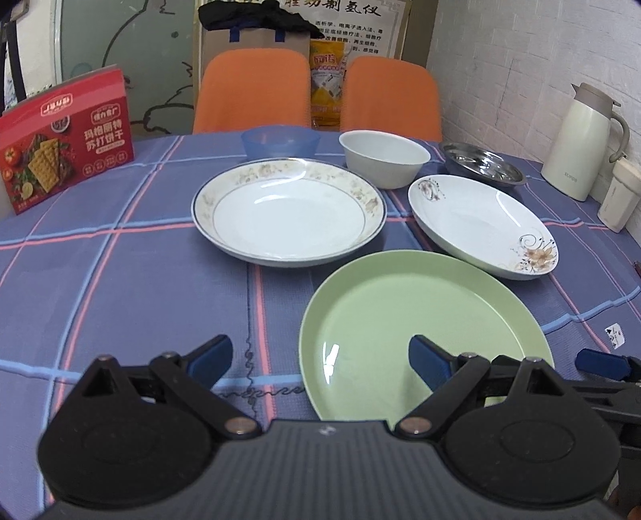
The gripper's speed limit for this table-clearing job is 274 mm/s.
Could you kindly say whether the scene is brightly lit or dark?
Brightly lit
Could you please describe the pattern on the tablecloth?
It has a plaid pattern of pink and light blue lines on a bluish-purple background.
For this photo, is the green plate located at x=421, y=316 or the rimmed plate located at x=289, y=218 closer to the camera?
the green plate
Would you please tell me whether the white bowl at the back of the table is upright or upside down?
Upright
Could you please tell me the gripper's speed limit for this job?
274 mm/s
